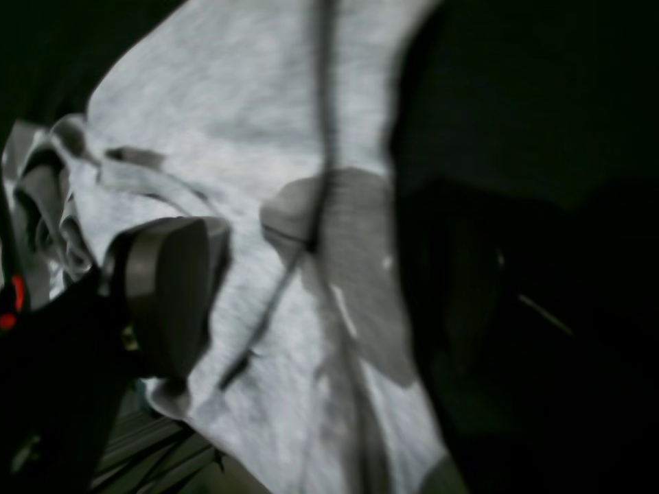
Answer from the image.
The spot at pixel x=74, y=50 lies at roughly 0.27 metres from the camera.
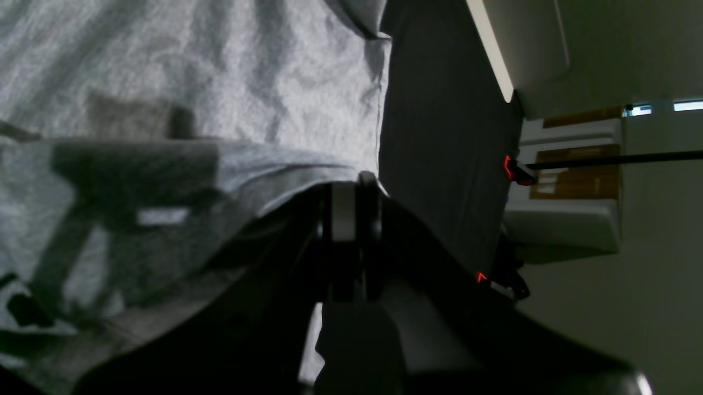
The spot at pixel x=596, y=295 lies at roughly 1.84 metres from the camera.
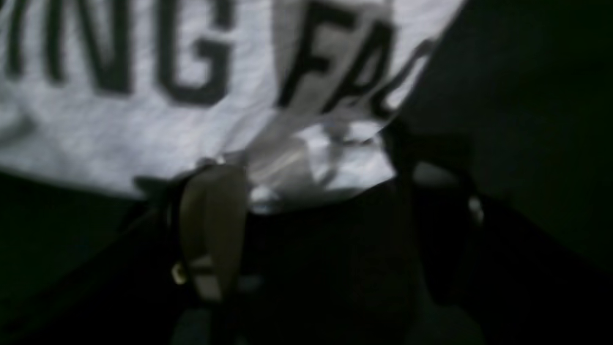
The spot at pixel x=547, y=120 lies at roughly 0.16 metres from the camera.
